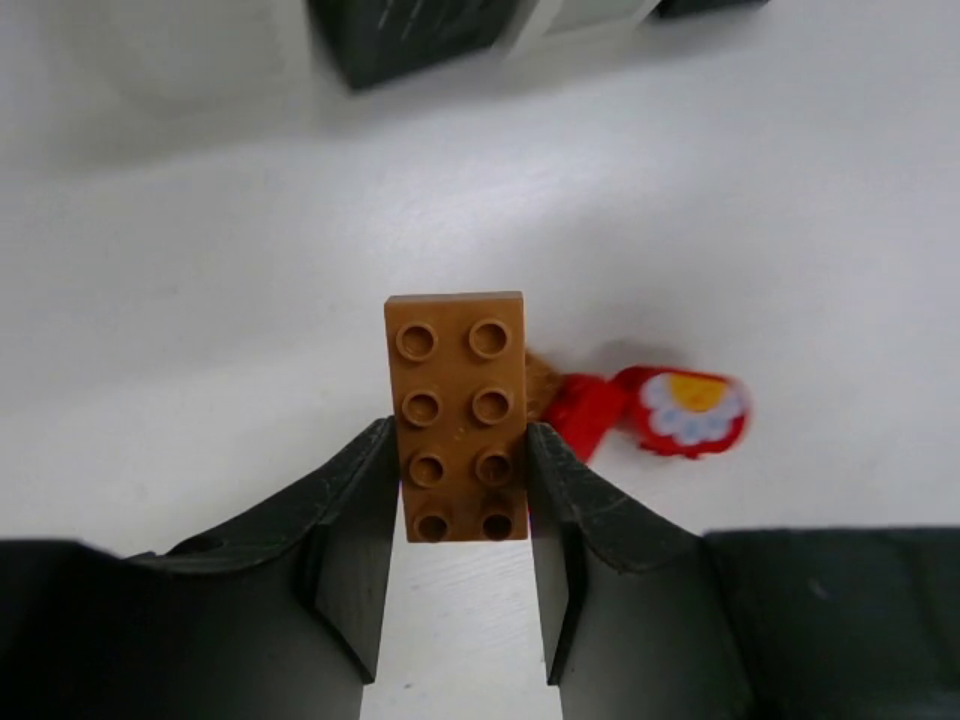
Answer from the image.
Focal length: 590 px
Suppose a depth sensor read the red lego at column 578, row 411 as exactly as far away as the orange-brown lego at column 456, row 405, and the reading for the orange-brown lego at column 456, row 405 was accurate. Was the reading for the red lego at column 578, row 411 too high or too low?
too low
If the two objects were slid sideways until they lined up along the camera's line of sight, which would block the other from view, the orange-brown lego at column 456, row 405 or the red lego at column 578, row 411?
the orange-brown lego
